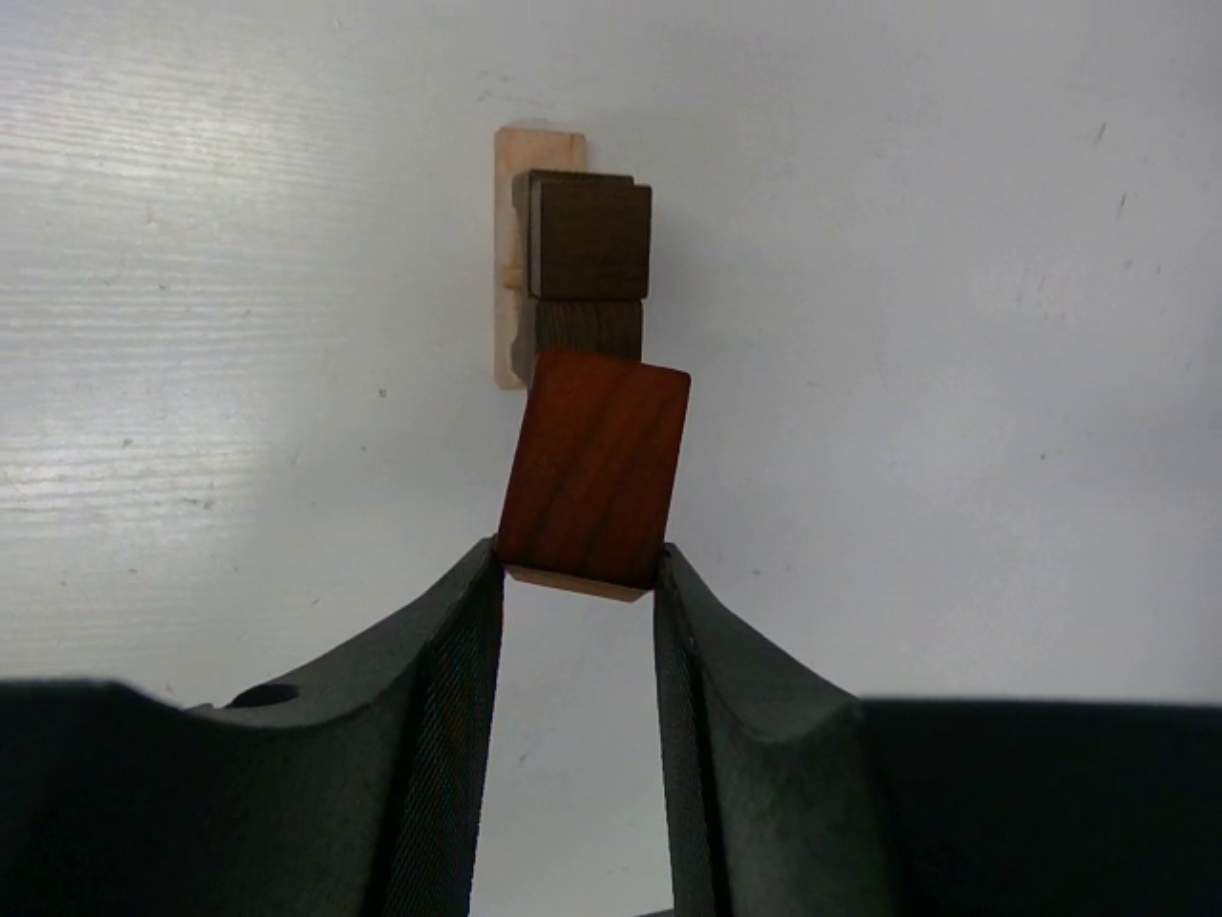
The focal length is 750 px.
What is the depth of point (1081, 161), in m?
0.33
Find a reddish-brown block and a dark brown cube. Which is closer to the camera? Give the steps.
Reddish-brown block: pixel (592, 482), depth ≈ 13.5 cm
Dark brown cube: pixel (587, 239), depth ≈ 19.3 cm
Depths: 13.5 < 19.3
Closer: reddish-brown block
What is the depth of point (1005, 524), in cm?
37.6
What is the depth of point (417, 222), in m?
0.26
